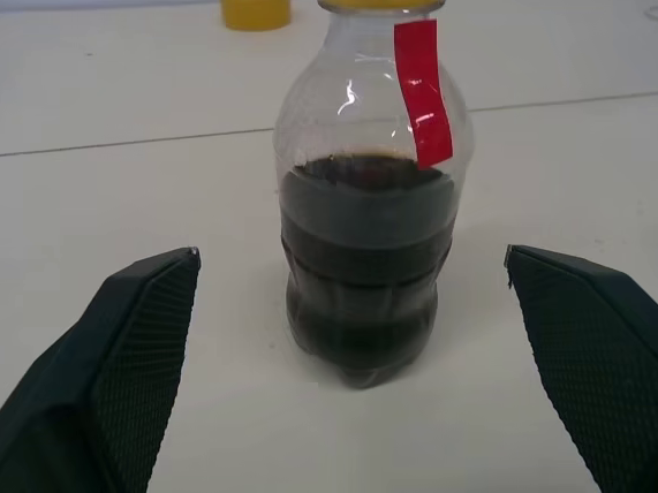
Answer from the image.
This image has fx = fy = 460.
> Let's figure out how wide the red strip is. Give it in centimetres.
1.0cm
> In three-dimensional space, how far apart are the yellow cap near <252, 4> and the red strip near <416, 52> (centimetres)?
45.2cm
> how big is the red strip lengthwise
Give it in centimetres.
3.8cm
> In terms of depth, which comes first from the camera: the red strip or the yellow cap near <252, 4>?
the red strip
